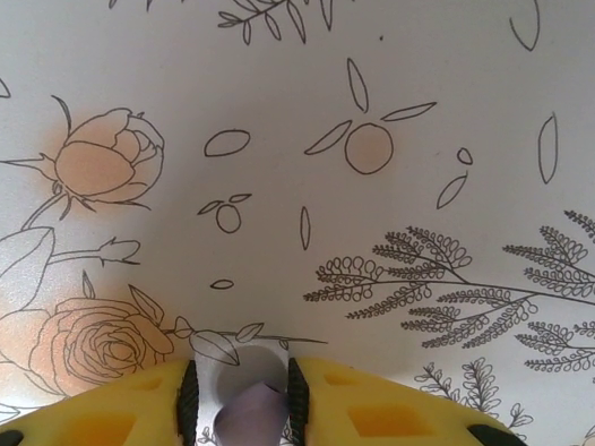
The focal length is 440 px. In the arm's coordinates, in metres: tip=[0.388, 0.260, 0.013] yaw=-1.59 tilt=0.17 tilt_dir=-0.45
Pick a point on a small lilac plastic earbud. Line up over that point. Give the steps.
Small lilac plastic earbud: pixel (249, 426)
Where the gripper would land: (244, 378)
Gap right in the image ≈ 0.000 m
Gap up in the image ≈ -0.008 m
Image right, in the arm's axes = (cos(yaw), sin(yaw)) = (cos(-1.59), sin(-1.59)) = (-0.019, -1.000)
Image up, in the arm's axes = (-sin(yaw), cos(yaw)) = (1.000, -0.019)
Move = gap right * image right + gap up * image up = 0.000 * (-0.019, -1.000) + (-0.008) * (1.000, -0.019) = (-0.008, 0.000) m
New position = tip + move = (0.388, 0.260) + (-0.008, 0.000) = (0.380, 0.260) m
Length of the move = sqrt((-0.008)^2 + 0.000^2) = 0.008 m
Lined up before the move (within 0.02 m)? 0.008 < 0.02, so yes
